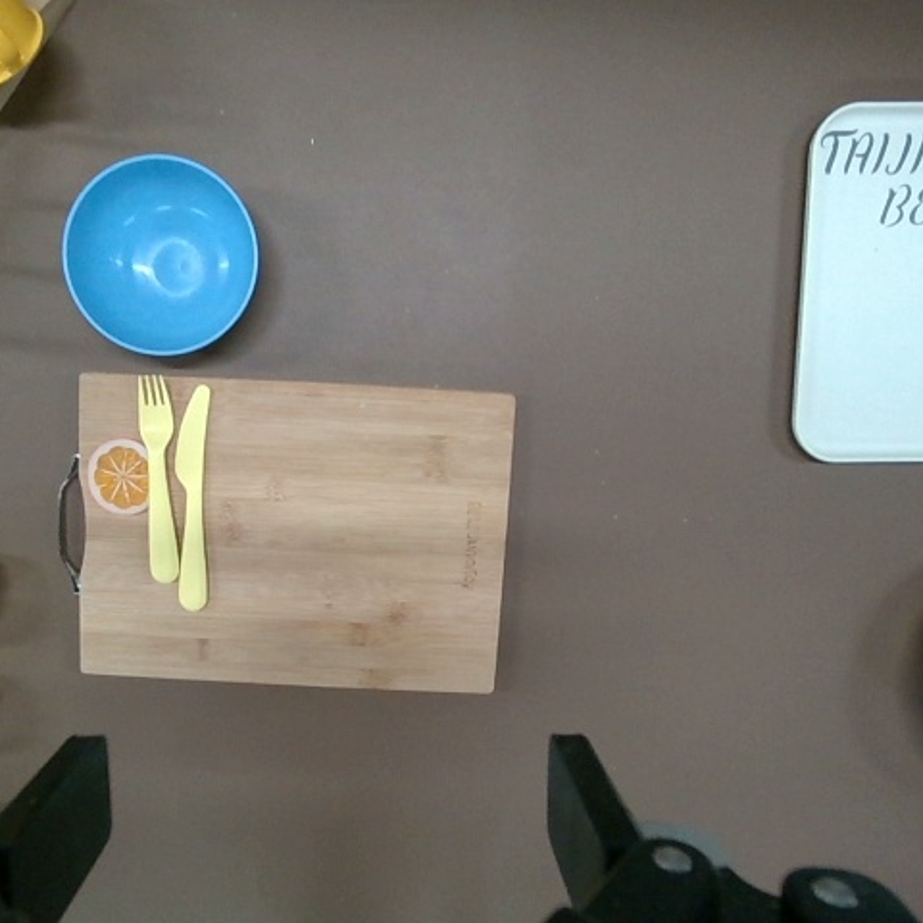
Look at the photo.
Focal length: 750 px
teleop check: sideways distance from claw to the orange in centimetres? No need to be exact. 18cm left
Up or down, going by the wrist camera, to point the end effector at the orange? up
How much more forward travel do the fingers need to be level with the orange in centimetres? No need to be exact. approximately 40cm
